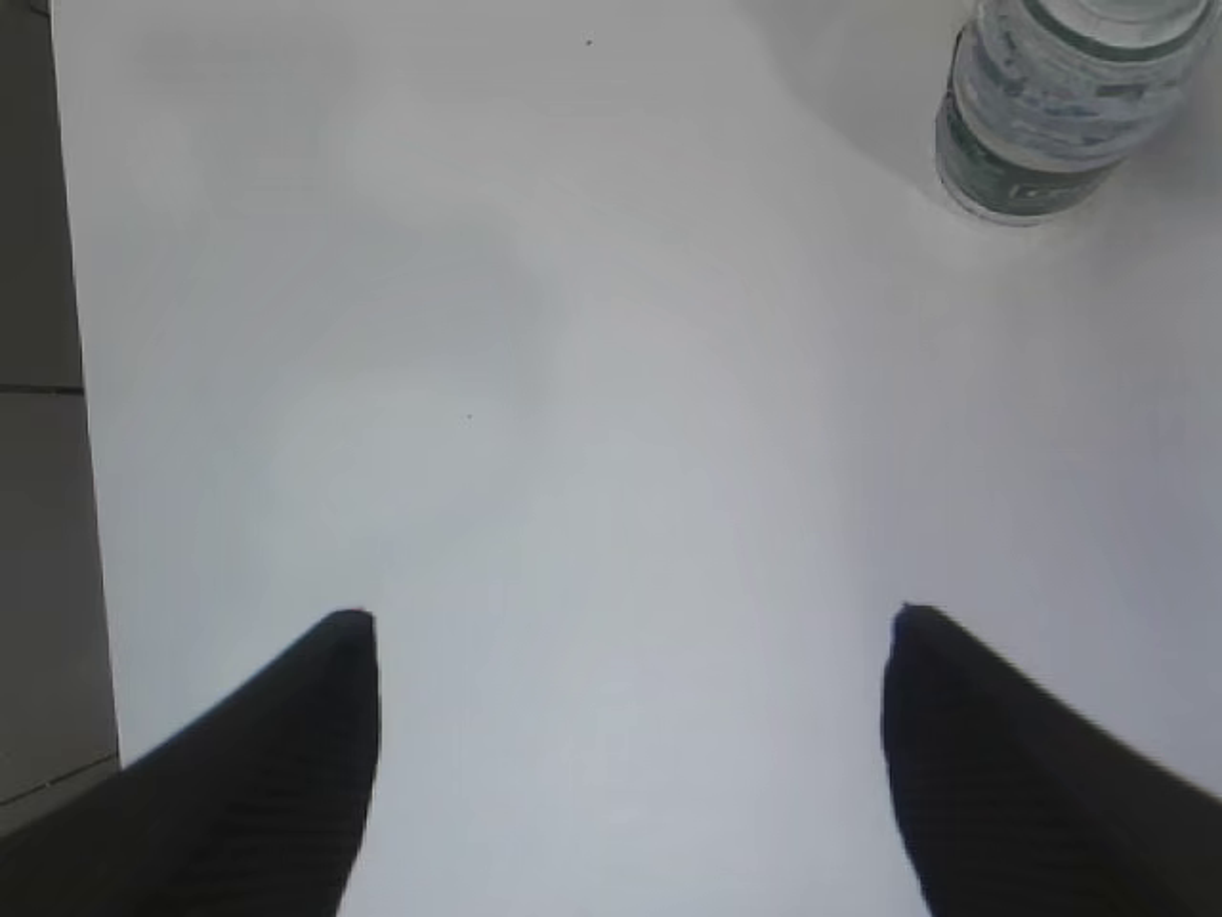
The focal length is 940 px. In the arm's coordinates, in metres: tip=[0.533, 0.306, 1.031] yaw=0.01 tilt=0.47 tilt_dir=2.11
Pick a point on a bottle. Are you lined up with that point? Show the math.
Bottle: pixel (1062, 85)
Going straight down, the gripper lands at: (784, 532)
Offset right in the image ~ 0.075 m
Offset up in the image ~ 0.119 m
Image right, in the arm's axes = (cos(yaw), sin(yaw)) = (cos(0.01), sin(0.01)) = (1.000, 0.010)
Image up, in the arm's axes = (-sin(yaw), cos(yaw)) = (-0.010, 1.000)
Move = offset right * image right + offset up * image up = 0.075 * (1.000, 0.010) + 0.119 * (-0.010, 1.000) = (0.074, 0.120) m
New position = tip + move = (0.533, 0.306) + (0.074, 0.120) = (0.607, 0.426) m
Length of the move = sqrt(0.074**2 + 0.120**2) = 0.141 m
Lined up (within 0.02 m)? 0.141 >= 0.02, so no
